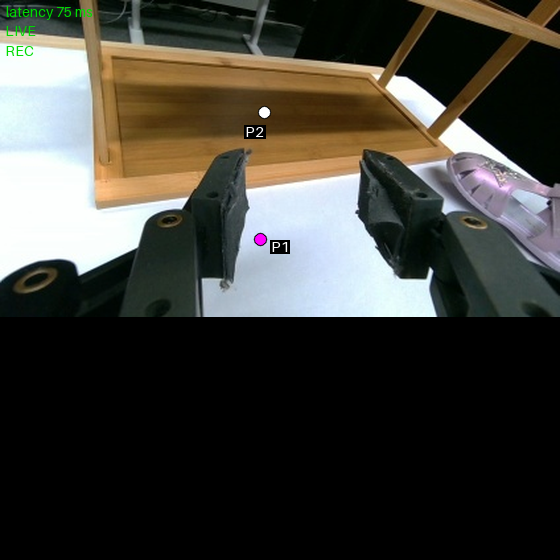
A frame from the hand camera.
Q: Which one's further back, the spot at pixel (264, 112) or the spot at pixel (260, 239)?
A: the spot at pixel (264, 112)
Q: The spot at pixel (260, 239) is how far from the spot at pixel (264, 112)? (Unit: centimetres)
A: 17.3 centimeters
